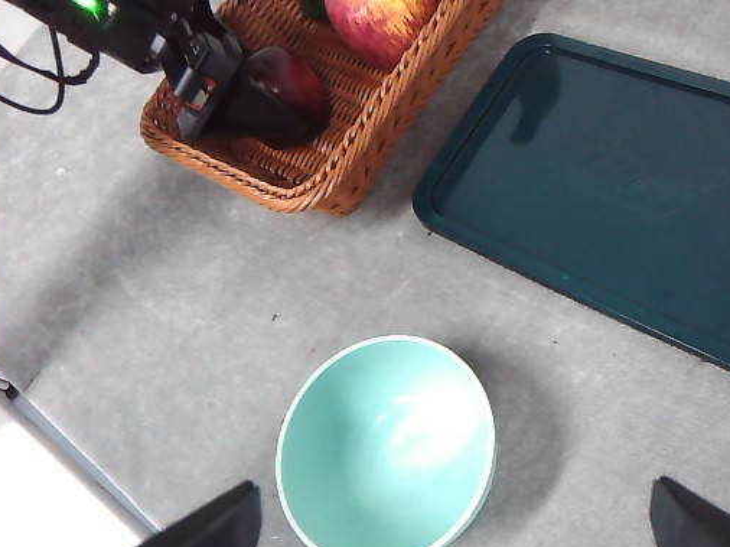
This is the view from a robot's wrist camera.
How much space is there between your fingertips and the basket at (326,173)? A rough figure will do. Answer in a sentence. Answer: The gap is 32 cm.
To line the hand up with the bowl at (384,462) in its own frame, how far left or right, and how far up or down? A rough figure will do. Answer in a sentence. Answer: Move 4 cm left and 13 cm down.
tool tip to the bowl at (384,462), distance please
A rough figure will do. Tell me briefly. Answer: About 27 cm from the bowl at (384,462).
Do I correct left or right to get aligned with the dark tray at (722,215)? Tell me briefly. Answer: Easy: right.
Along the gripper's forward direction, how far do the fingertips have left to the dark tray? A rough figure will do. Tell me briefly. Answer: Looks like 27 cm.
